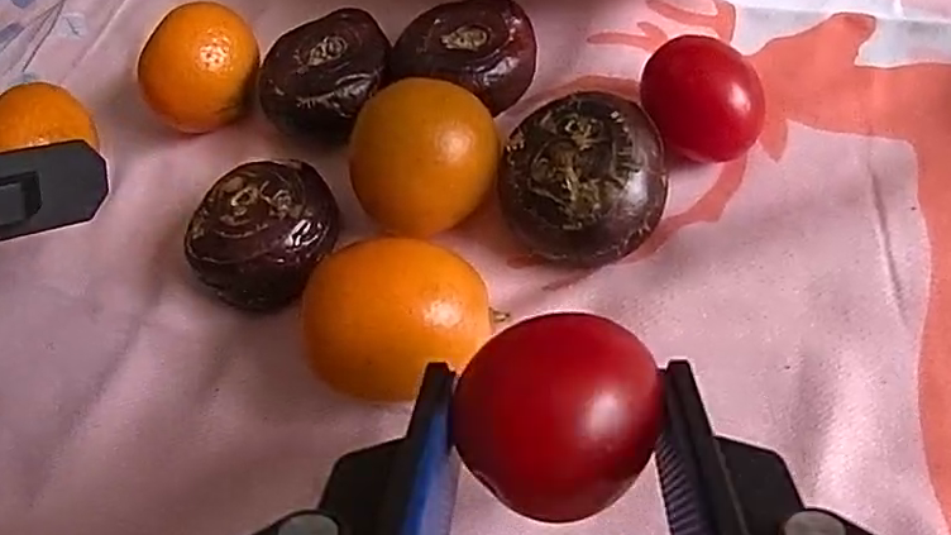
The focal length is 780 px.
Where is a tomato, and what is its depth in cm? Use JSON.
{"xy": [559, 415], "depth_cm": 10.3}
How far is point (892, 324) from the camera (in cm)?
15.7
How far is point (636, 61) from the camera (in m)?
0.21
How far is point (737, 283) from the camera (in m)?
0.17
